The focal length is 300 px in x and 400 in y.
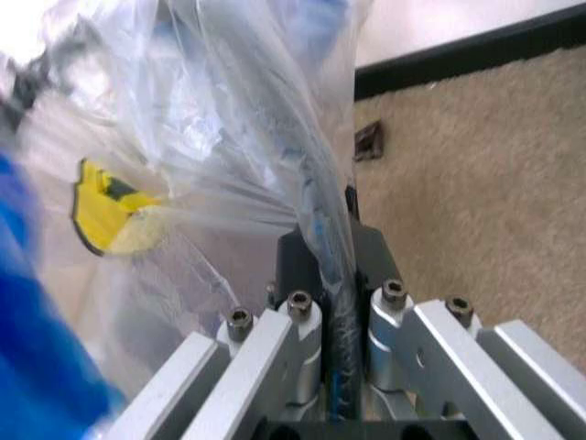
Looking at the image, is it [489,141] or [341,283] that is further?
[489,141]

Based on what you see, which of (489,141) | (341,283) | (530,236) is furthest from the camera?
(489,141)

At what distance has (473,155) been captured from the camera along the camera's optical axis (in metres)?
0.40

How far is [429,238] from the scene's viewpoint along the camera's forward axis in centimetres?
39.3

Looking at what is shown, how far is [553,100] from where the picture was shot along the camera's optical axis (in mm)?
373

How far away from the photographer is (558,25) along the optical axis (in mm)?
360

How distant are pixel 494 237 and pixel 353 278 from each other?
349 millimetres

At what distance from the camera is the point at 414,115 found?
449 millimetres

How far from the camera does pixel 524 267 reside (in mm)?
340

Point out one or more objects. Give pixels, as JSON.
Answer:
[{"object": "bag", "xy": [211, 137]}]

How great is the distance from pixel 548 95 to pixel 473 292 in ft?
0.72

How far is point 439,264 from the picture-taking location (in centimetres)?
37.9

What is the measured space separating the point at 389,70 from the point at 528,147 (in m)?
0.20

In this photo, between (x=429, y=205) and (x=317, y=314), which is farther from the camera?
(x=429, y=205)

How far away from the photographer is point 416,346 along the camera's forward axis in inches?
3.10

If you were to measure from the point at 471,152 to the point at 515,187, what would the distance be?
62 millimetres

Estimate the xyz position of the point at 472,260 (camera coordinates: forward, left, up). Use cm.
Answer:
(36.4, -22.7, -3.5)

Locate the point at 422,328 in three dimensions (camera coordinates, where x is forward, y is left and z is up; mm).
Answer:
(76, -34, -20)
